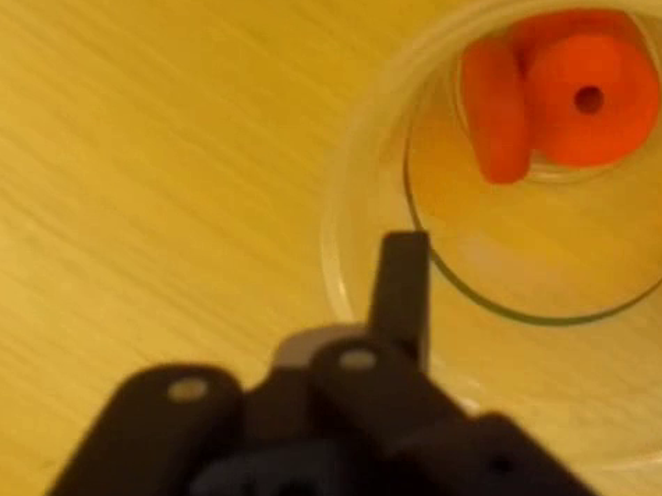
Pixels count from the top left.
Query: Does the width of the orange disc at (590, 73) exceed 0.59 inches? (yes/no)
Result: Yes.
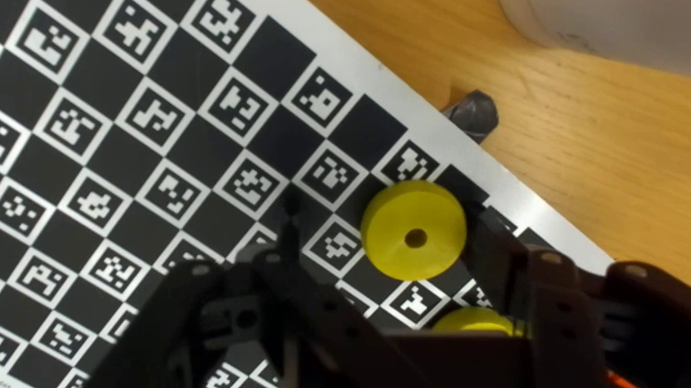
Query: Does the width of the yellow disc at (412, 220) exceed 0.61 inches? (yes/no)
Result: Yes.
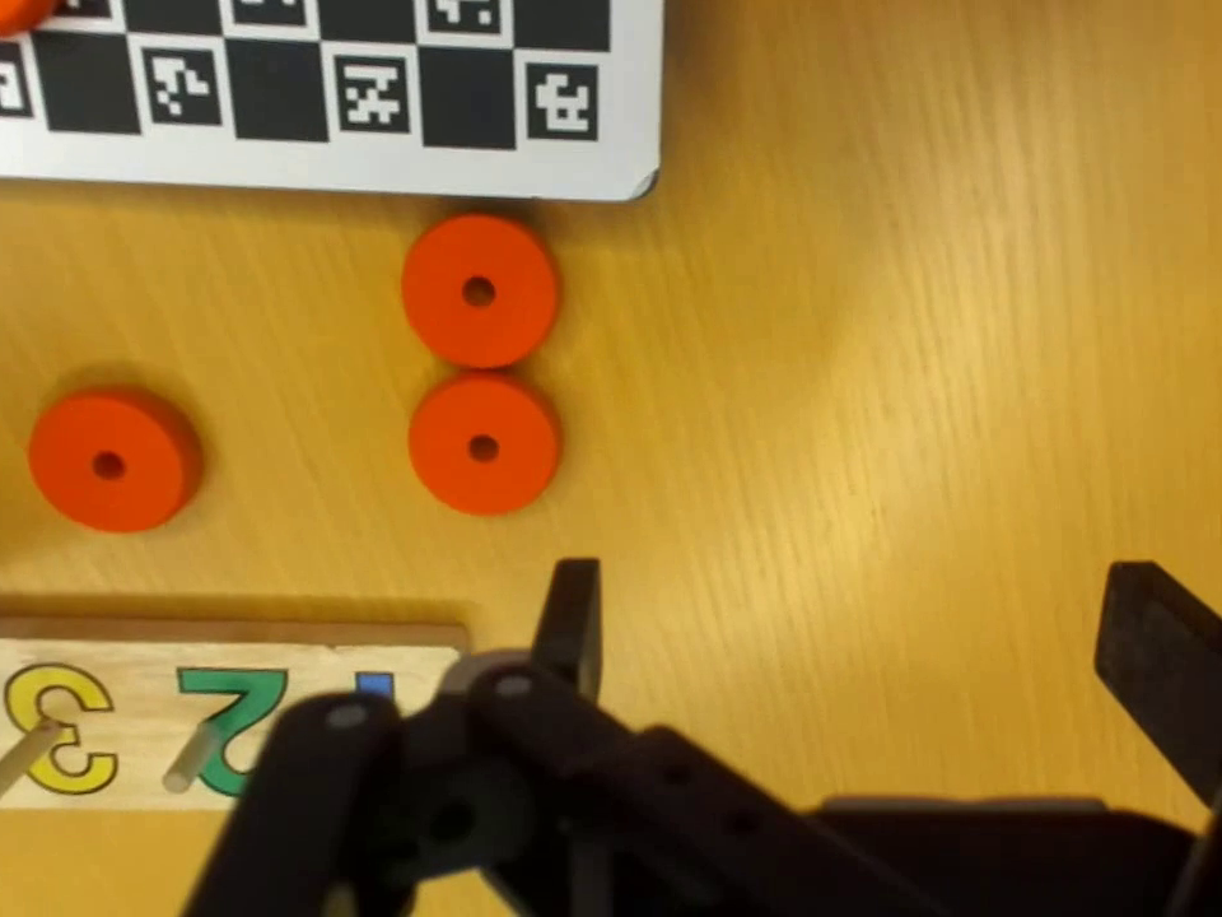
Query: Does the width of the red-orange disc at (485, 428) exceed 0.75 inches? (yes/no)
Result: Yes.
